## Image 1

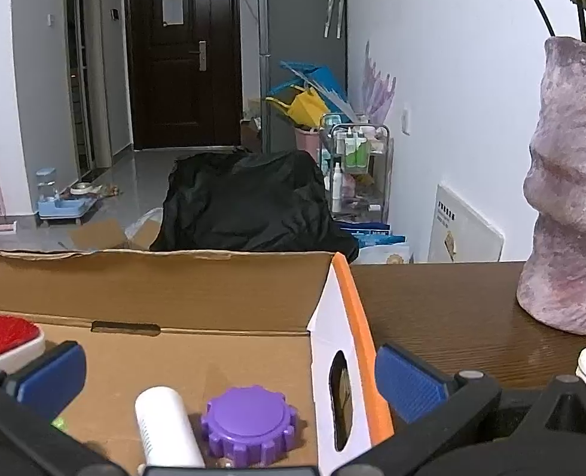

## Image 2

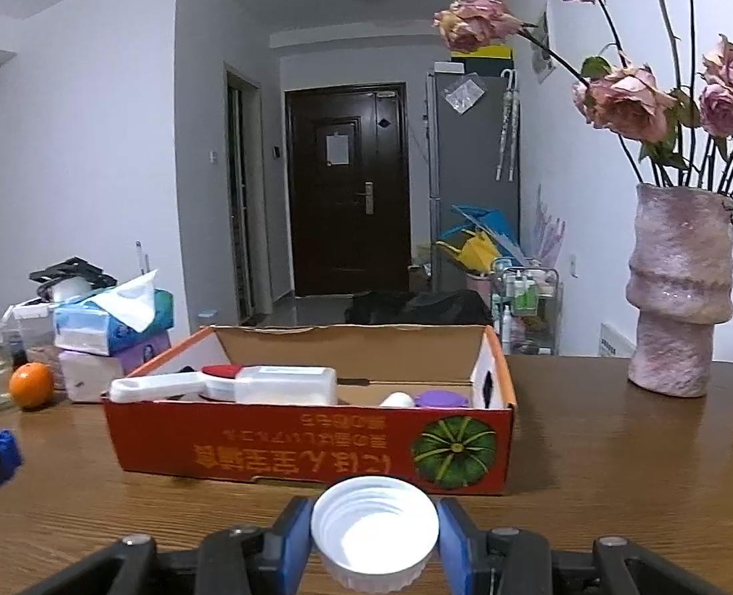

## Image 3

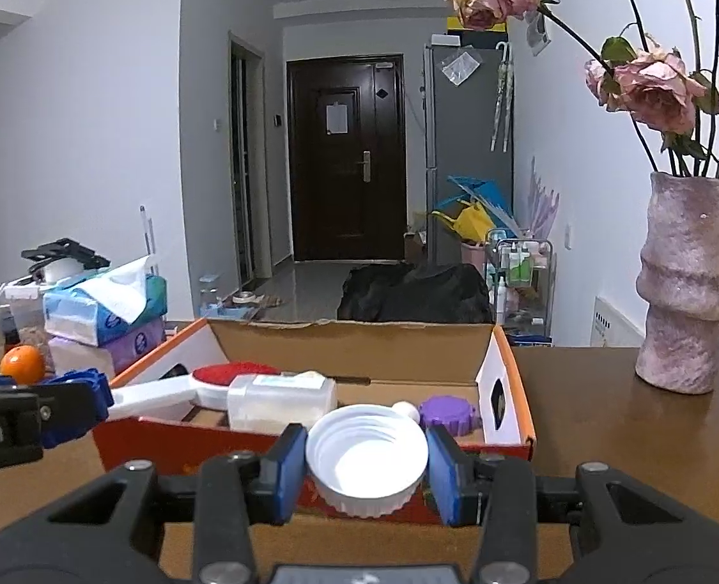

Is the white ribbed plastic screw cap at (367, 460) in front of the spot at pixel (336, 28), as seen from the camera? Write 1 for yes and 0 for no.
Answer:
1
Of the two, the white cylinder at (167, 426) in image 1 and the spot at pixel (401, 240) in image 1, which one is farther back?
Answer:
The spot at pixel (401, 240) in image 1.
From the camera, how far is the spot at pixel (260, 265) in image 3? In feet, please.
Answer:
It's roughly 13.5 feet from the lens.
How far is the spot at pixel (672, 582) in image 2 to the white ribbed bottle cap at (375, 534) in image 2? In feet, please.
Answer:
0.3 feet
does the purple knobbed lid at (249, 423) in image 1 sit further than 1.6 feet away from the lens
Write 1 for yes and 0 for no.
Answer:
0
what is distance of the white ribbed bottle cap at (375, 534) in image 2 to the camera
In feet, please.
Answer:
It's 0.4 feet away.
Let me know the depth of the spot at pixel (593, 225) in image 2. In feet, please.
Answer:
I'd say 5.2 feet.
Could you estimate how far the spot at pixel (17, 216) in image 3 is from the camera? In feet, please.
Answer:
I'd estimate 9.2 feet.
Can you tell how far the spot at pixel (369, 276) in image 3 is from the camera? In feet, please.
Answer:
5.2 feet, roughly.
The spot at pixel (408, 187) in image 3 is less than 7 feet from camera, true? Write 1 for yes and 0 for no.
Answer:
0
